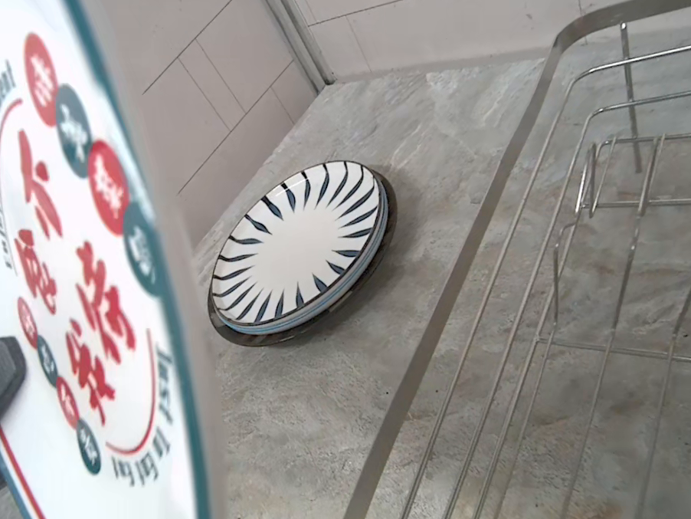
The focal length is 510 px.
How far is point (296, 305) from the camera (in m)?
0.468
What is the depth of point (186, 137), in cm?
74.4
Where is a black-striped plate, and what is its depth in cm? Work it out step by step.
Pixel: (299, 247)
Endpoints: (221, 331), (379, 173)
Size in pixels = √((379 − 221)² + (331 − 173)²) = 223 px
Real size ≈ 21.3 cm
Distance = focal length × real size / size in pixels = 510 × 21.3 / 223 = 48.7 cm
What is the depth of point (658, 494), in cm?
26.4
